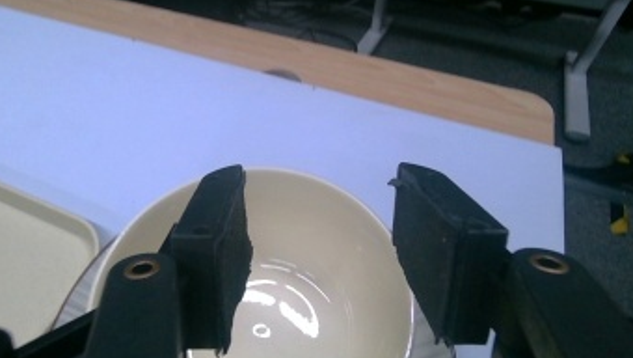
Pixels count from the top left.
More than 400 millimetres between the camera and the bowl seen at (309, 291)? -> no
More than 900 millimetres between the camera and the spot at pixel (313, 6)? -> yes
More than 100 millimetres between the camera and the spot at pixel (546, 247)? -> yes
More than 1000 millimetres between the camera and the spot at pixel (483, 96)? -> no
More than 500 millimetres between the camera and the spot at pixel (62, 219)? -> no
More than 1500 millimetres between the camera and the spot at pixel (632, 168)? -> no
